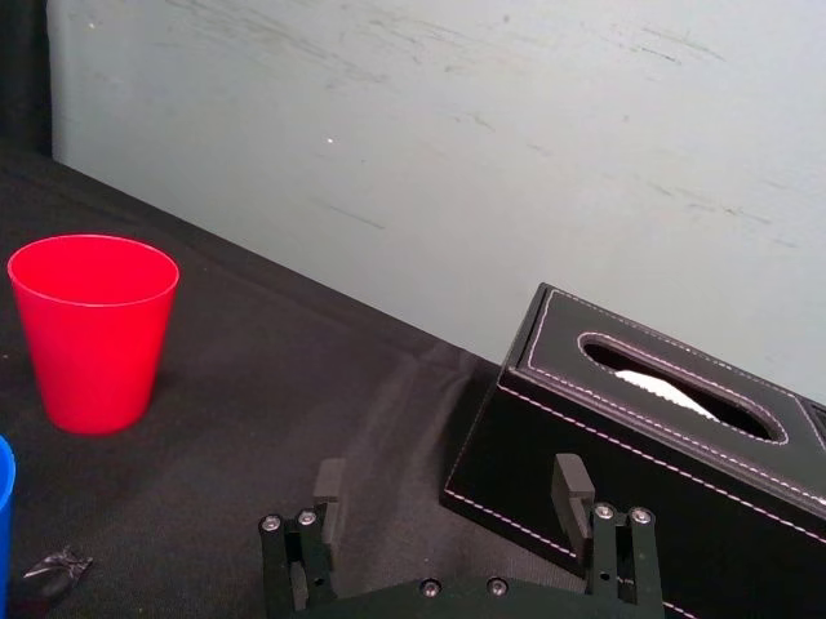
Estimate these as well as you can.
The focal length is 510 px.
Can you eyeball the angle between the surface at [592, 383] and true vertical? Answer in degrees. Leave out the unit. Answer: 88
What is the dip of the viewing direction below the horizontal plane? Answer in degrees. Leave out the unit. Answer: 28
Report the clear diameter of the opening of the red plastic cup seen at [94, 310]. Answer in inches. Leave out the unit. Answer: 2.5
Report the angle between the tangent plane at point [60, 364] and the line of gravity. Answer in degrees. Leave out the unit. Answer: 7
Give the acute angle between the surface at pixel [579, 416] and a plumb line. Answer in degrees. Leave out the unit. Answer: 1
